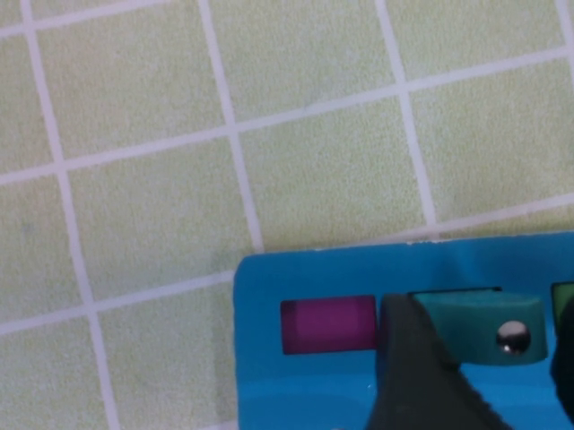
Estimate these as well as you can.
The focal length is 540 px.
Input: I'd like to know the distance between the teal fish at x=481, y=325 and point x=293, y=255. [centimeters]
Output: About 5.1 centimeters apart.
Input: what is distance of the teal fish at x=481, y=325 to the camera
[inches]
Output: 4.3 inches, roughly.
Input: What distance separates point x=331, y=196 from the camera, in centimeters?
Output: Depth: 15.0 centimeters.
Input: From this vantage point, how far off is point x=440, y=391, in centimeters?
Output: Its depth is about 7.4 centimeters.
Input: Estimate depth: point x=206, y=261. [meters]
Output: Maybe 0.149 meters.
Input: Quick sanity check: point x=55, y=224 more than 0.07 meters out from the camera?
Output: Yes
